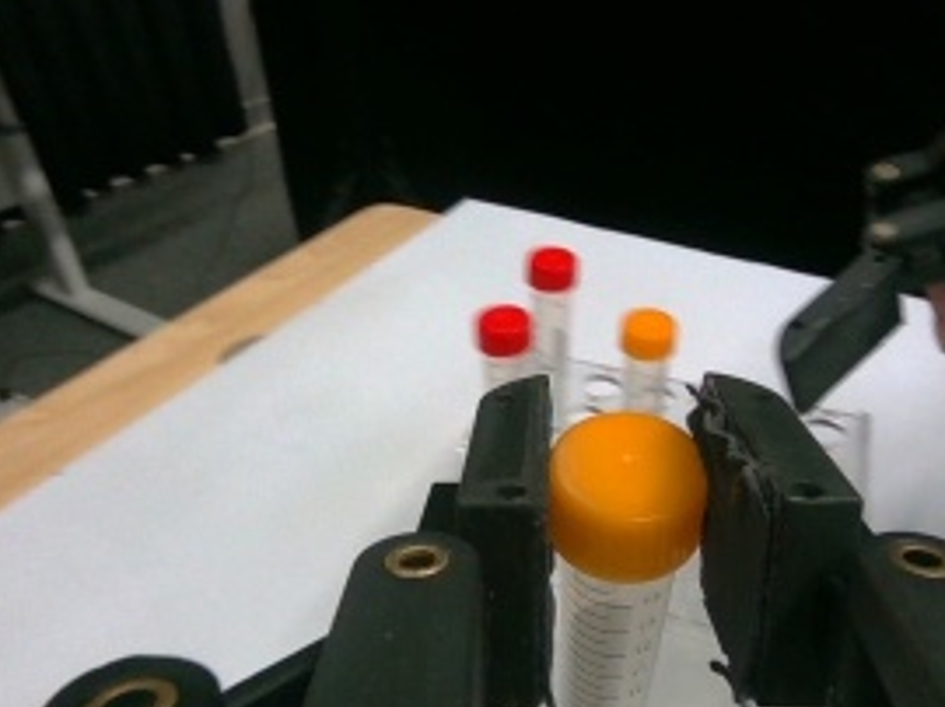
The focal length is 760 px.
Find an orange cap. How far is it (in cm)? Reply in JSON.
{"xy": [628, 495], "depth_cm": 9.1}
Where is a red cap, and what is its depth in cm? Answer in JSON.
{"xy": [551, 264], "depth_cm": 30.7}
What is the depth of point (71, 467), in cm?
39.4
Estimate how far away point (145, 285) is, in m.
1.799
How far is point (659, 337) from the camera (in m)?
0.281
